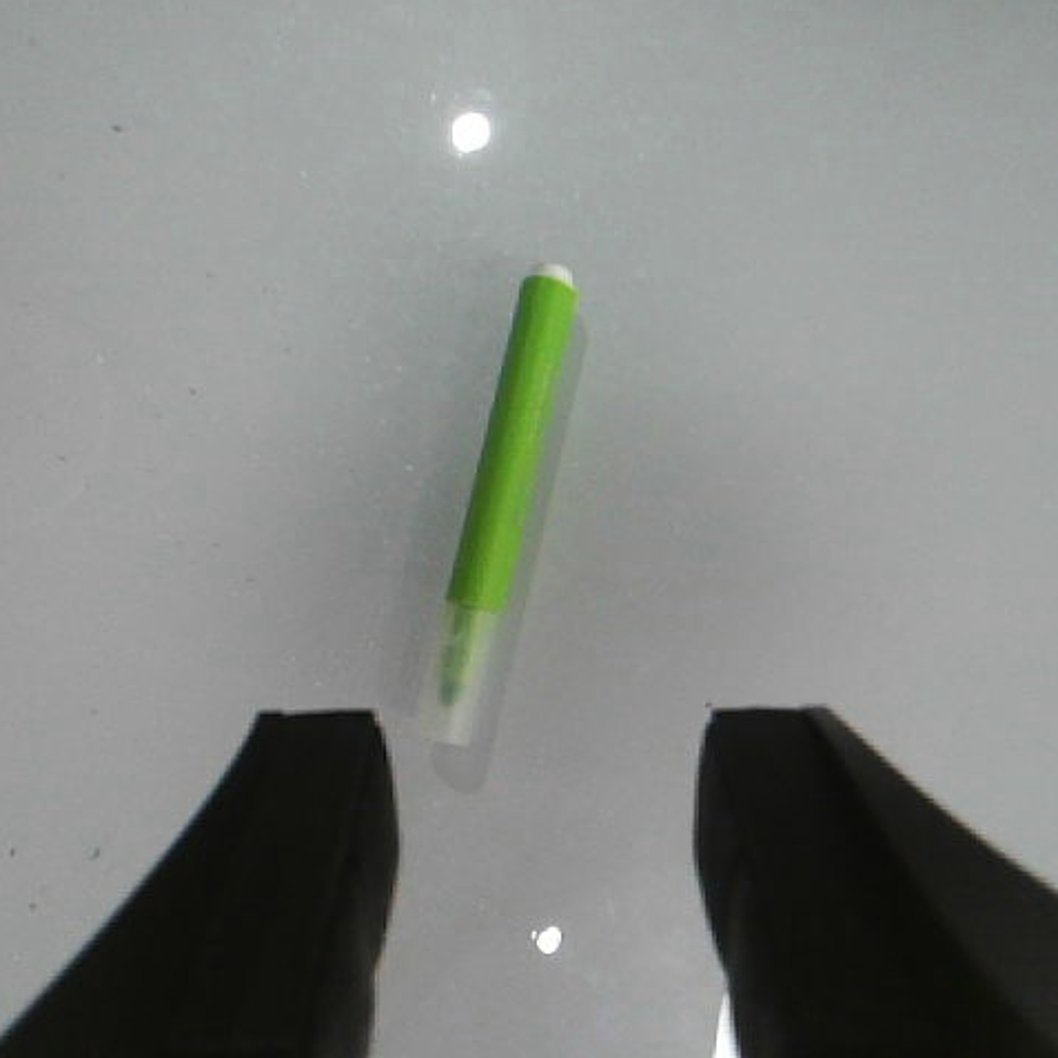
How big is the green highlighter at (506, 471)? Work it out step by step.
Physical span: about 13.4 cm
Edges: (444, 742), (555, 264)
Span in the image = sqrt((555 - 444)^2 + (742 - 264)^2) = 491 px
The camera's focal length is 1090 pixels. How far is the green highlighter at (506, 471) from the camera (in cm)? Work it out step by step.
Distance = focal length * physical span / span in the image = 1090 * 13.4 / 491 = 29.7 cm
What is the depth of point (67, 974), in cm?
7.6
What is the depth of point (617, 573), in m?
0.297
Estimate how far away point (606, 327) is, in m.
0.311
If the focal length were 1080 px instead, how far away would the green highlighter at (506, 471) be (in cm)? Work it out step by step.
Distance = focal length * physical span / span in the image = 1080 * 13.4 / 491 = 29.5 cm
